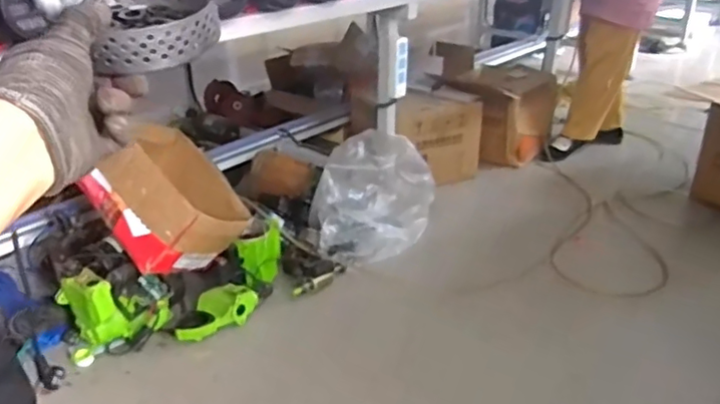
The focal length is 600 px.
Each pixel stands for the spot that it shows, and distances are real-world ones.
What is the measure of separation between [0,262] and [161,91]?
98.9 centimetres

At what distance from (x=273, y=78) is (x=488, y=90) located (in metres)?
0.934

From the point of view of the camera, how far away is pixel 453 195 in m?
2.044

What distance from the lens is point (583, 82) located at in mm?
2225

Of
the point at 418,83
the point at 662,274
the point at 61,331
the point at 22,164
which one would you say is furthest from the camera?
the point at 418,83

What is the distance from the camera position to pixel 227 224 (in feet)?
4.673

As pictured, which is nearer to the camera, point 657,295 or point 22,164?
point 22,164

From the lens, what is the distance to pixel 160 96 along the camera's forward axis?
7.755ft

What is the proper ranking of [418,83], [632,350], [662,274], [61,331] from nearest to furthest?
[632,350]
[61,331]
[662,274]
[418,83]

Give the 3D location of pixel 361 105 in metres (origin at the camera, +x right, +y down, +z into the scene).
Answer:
(0.006, -0.373, 2.336)

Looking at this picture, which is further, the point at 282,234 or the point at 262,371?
the point at 282,234

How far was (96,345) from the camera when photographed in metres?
1.380

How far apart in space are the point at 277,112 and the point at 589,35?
1.240 m

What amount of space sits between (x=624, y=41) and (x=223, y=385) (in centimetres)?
177.2

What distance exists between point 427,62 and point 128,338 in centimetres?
147.4

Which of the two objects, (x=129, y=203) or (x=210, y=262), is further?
(x=210, y=262)

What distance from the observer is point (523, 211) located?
1949 millimetres

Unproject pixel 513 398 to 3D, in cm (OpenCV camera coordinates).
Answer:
(32.0, 40.8, 124.9)

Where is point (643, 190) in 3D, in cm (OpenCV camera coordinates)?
(97.1, -3.8, 205.0)

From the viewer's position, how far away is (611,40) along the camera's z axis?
2162 millimetres

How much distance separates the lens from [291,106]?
251.9 centimetres

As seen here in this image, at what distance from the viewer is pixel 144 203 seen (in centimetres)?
136.0

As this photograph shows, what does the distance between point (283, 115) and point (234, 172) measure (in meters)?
0.557
